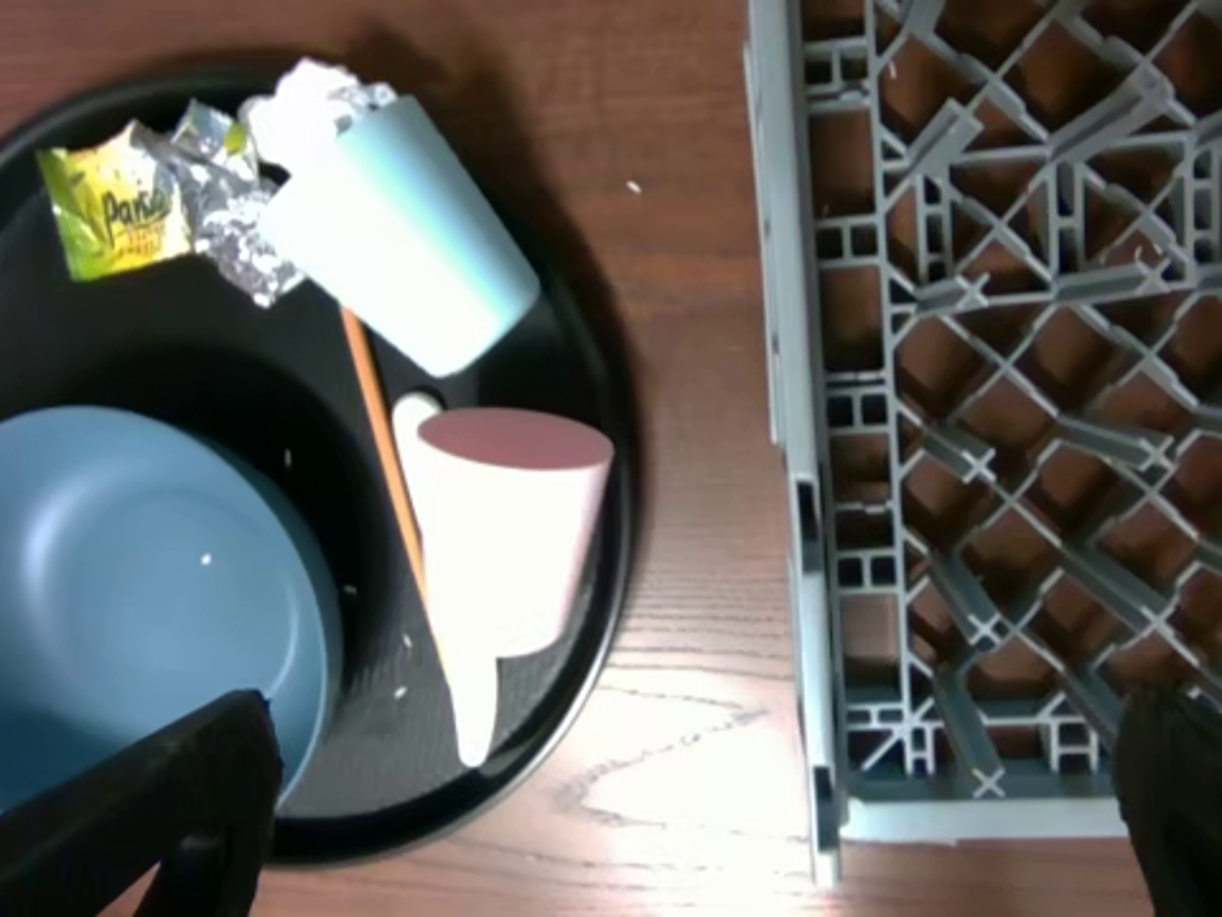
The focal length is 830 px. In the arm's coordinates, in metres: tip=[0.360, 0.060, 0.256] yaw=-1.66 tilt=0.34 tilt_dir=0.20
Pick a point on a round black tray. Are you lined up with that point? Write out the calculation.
Round black tray: at (16, 342)
Going straight down, the gripper lands at: (760, 472)
Error right in the image ~ -0.347 m
Error up in the image ~ 0.056 m
Image right, in the arm's axes = (cos(yaw), sin(yaw)) = (cos(-1.66), sin(-1.66)) = (-0.089, -0.996)
Image up, in the arm's axes = (-sin(yaw), cos(yaw)) = (0.996, -0.089)
Move = error right * image right + error up * image up = -0.347 * (-0.089, -0.996) + 0.056 * (0.996, -0.089) = (0.087, 0.341) m
New position = tip + move = (0.360, 0.060) + (0.087, 0.341) = (0.447, 0.401) m
Length of the move = sqrt(0.087**2 + 0.341**2) = 0.352 m
Lined up (within 0.02 m)? 0.352 >= 0.02, so no
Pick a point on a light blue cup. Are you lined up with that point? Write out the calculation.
Light blue cup: at (118, 594)
Going straight down, the gripper lands at: (760, 472)
Error right in the image ~ -0.308 m
Error up in the image ~ -0.065 m
Image right, in the arm's axes = (cos(yaw), sin(yaw)) = (cos(-1.66), sin(-1.66)) = (-0.089, -0.996)
Image up, in the arm's axes = (-sin(yaw), cos(yaw)) = (0.996, -0.089)
Move = error right * image right + error up * image up = -0.308 * (-0.089, -0.996) + (-0.065) * (0.996, -0.089) = (-0.037, 0.313) m
New position = tip + move = (0.360, 0.060) + (-0.037, 0.313) = (0.323, 0.373) m
Length of the move = sqrt((-0.037)**2 + 0.313**2) = 0.315 m
Lined up (within 0.02 m)? 0.315 >= 0.02, so no
